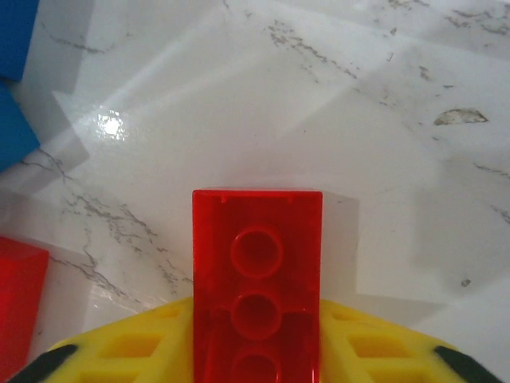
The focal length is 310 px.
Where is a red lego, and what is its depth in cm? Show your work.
Location: (257, 237)
Edge pixels: (194, 286), (319, 286)
Apparent span = 319 - 194 = 125 px
True span ≈ 3.2 cm
Distance = focal length × true span / apparent span = 310 × 3.2 / 125 = 7.9 cm
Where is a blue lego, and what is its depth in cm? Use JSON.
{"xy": [18, 13], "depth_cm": 9.5}
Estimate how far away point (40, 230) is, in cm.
10.6
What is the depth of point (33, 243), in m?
0.107
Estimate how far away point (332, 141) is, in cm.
9.6
